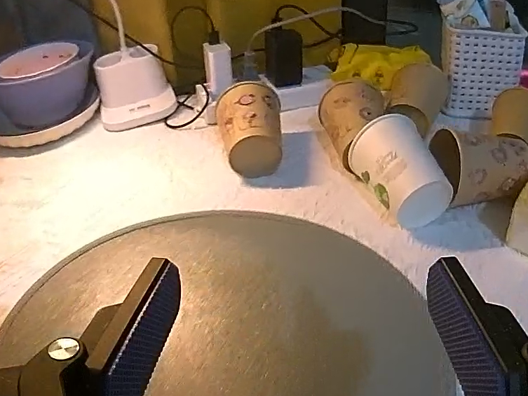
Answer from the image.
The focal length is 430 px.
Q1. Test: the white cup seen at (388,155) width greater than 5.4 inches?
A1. No.

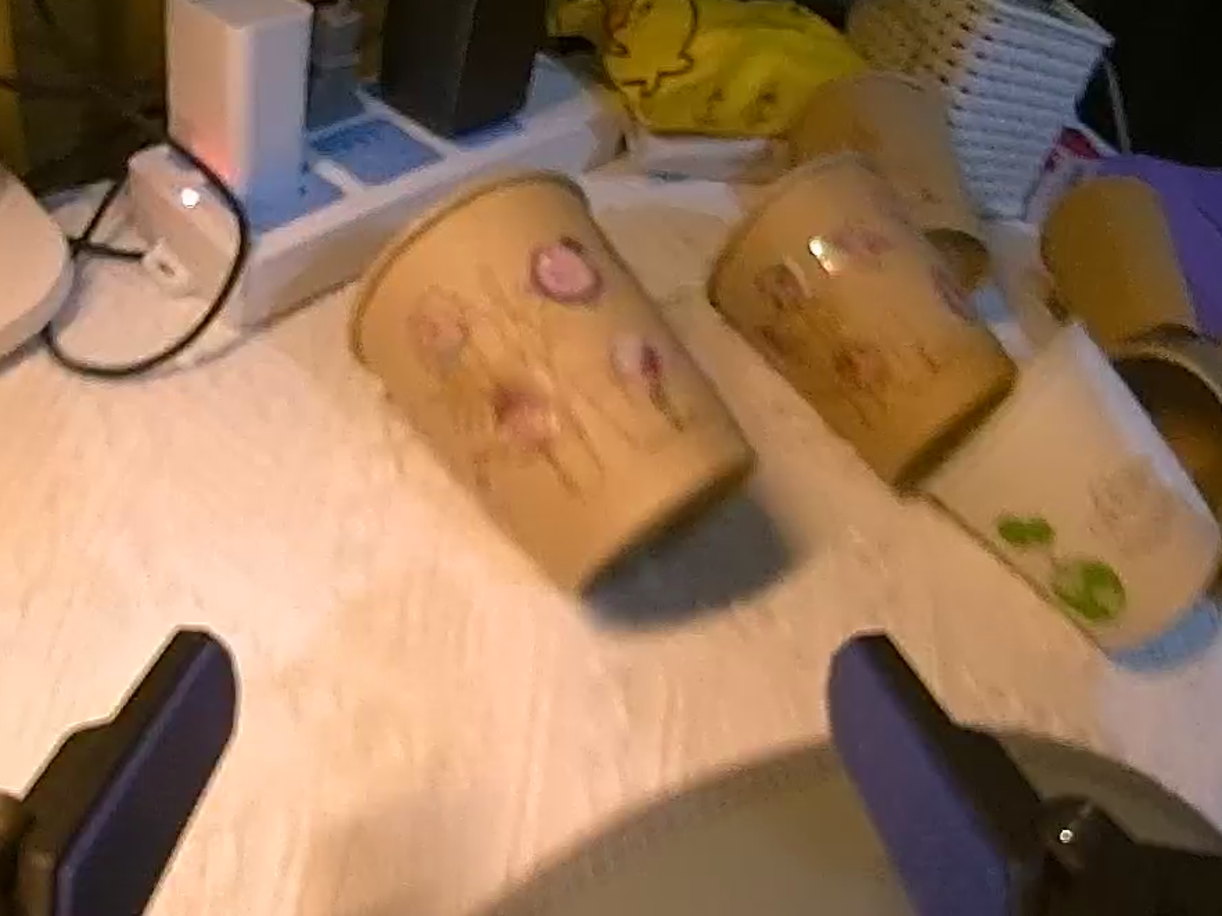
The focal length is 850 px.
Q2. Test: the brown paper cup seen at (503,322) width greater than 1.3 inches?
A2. Yes.

